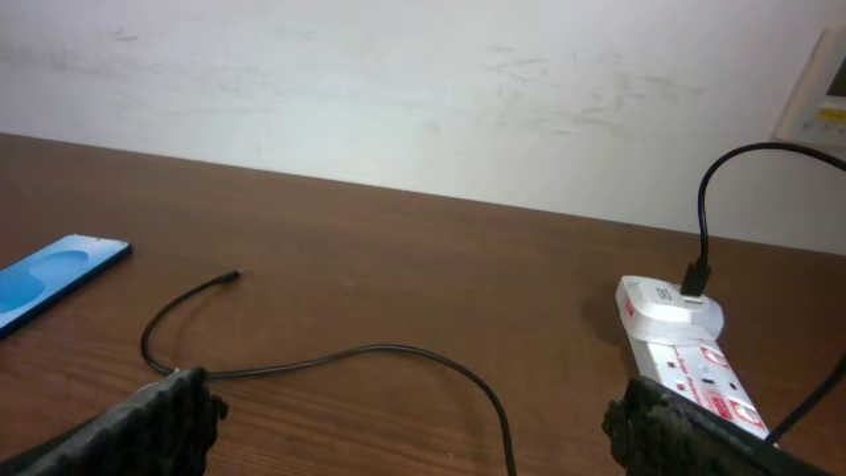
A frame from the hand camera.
forward gap from the fingertips along the tool axis to the white adapter seen at [670, 321]:
20.5 cm
the phone offset left or right of the jaws:
left by 33.9 cm
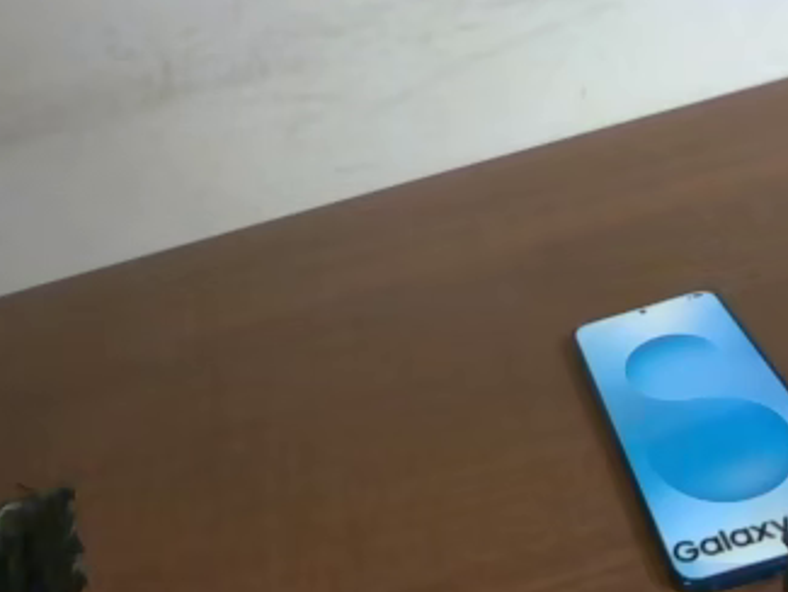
forward gap from the fingertips along the tool axis to the phone:
17.0 cm
the phone offset left or right of the jaws:
right by 10.9 cm
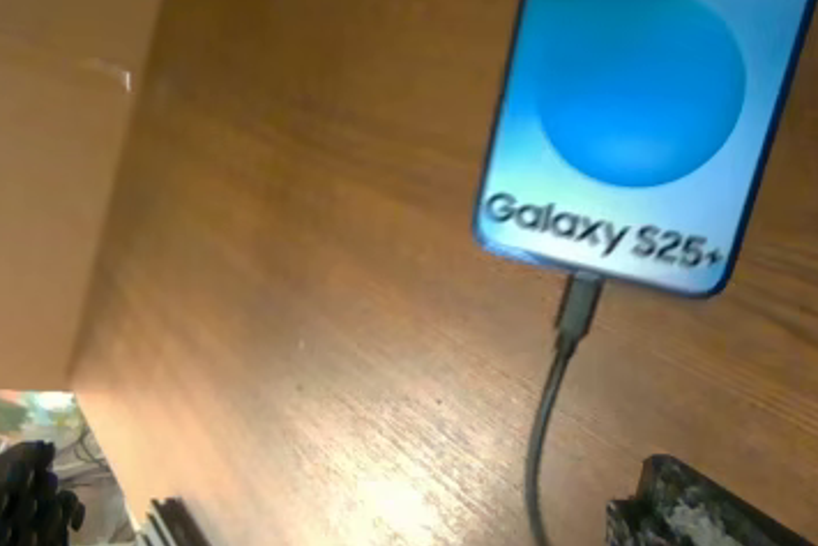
forward gap from the fingertips along the tool axis to the phone:
13.4 cm
the phone offset left or right of the jaws:
right by 8.3 cm
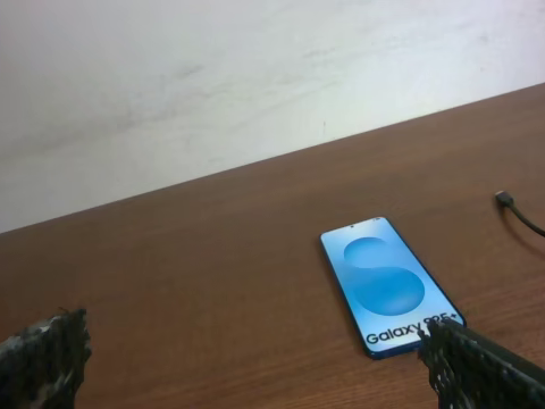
forward gap from the fingertips along the tool axis to the phone:
17.0 cm
the phone offset left or right of the jaws:
right by 10.9 cm
